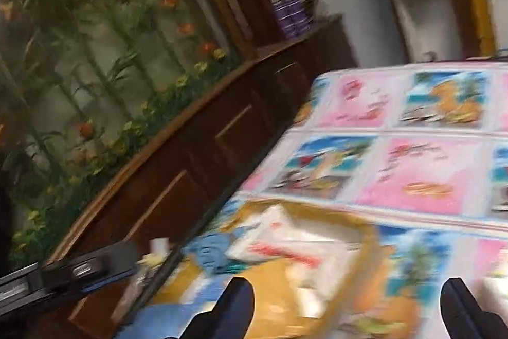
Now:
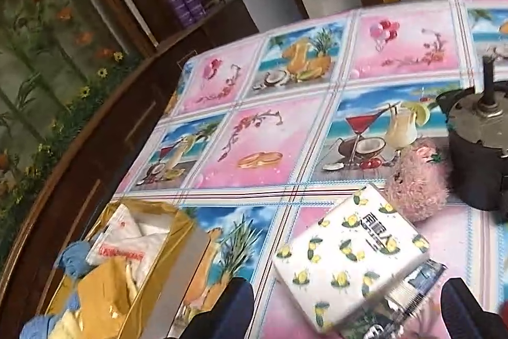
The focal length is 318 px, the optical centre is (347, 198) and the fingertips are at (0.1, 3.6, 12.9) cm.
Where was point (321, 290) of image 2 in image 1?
out of view
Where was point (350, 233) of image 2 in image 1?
out of view
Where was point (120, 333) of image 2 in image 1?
[310, 333]
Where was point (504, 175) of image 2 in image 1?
out of view
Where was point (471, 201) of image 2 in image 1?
out of view
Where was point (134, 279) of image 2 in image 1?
[306, 283]
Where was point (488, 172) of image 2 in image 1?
out of view
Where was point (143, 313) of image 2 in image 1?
[335, 316]
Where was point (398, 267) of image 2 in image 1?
out of view
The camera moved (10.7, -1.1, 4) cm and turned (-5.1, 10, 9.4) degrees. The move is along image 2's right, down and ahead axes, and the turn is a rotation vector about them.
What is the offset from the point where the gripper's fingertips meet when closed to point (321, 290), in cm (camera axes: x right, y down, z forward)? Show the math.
In image 1: out of view, so can't triangulate
Estimated depth ~ 15.5 cm
Right of the camera = (x - centre x) * depth / focal length = (321 - 347) * 15.5 / 318 = -1.3 cm
Down from the camera = (y - centre y) * depth / focal length = (290 - 198) * 15.5 / 318 = 4.5 cm
From the fingertips = (right, down, depth) - fingertips = (-1.3, 4.5, 15.5) - (0.1, 3.6, 12.9) = (-1.4, 0.9, 2.6) cm
Between the fingers? no
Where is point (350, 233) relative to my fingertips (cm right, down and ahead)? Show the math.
In image 1: out of view, so can't triangulate
Estimated depth ~ 16.6 cm
Right of the camera = (x - centre x) * depth / focal length = (350 - 347) * 16.6 / 318 = 0.2 cm
Down from the camera = (y - centre y) * depth / focal length = (233 - 198) * 16.6 / 318 = 1.8 cm
From the fingertips = (right, down, depth) - fingertips = (0.2, 1.8, 16.6) - (0.1, 3.6, 12.9) = (0.1, -1.8, 3.7) cm
Between the fingers? no
